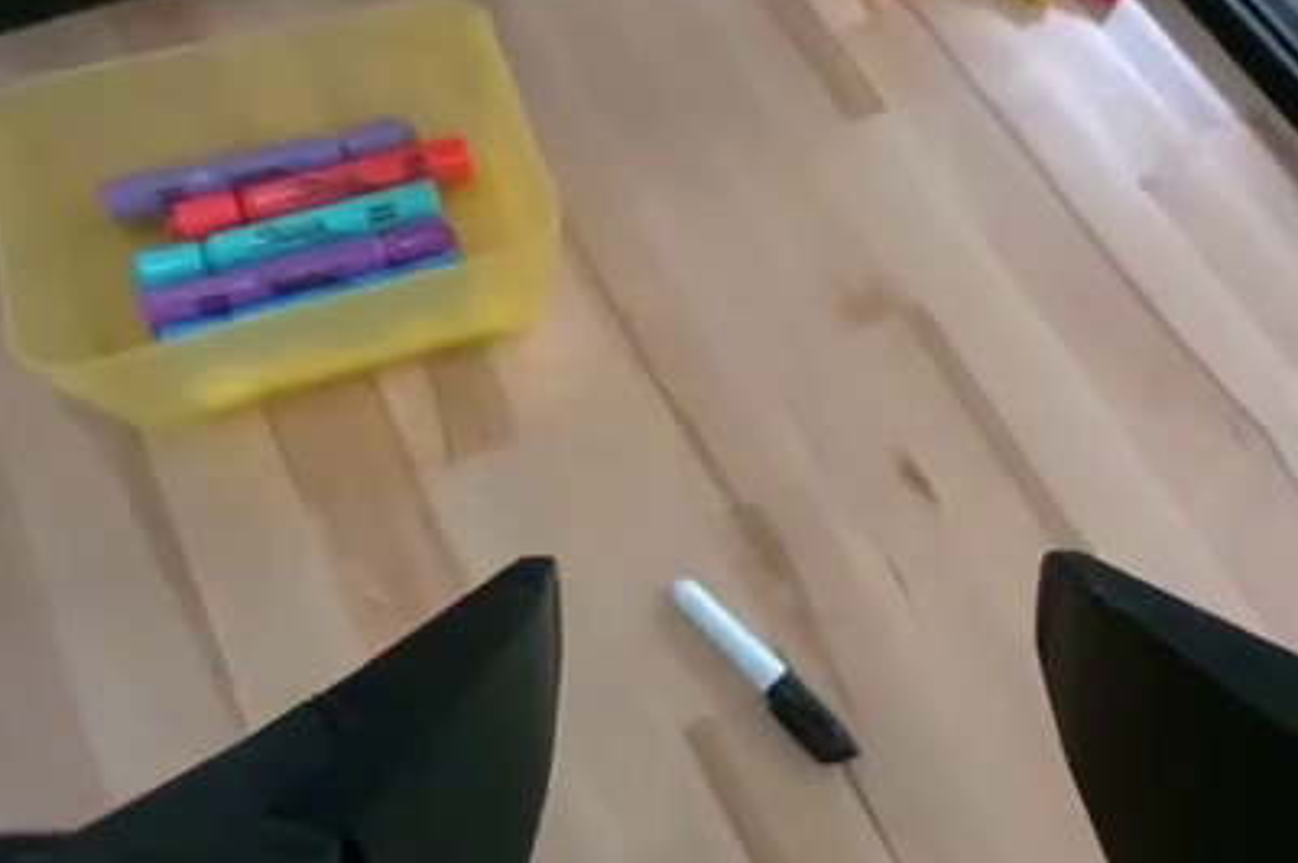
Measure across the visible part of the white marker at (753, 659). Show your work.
Real span ≈ 8.2 cm
Edge pixels: (682, 581), (841, 756)
Span in pixels = √((841 - 682)² + (756 - 581)²) = 236 px
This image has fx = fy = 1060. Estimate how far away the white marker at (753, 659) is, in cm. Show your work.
Distance from the camera = focal length × real span / span in pixels = 1060 × 8.2 / 236 = 36.8 cm
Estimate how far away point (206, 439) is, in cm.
39.7
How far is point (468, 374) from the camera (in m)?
0.420
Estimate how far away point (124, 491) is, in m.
0.386
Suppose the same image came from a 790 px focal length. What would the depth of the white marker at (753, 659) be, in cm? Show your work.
Distance from the camera = focal length × real span / span in pixels = 790 × 8.2 / 236 = 27.4 cm
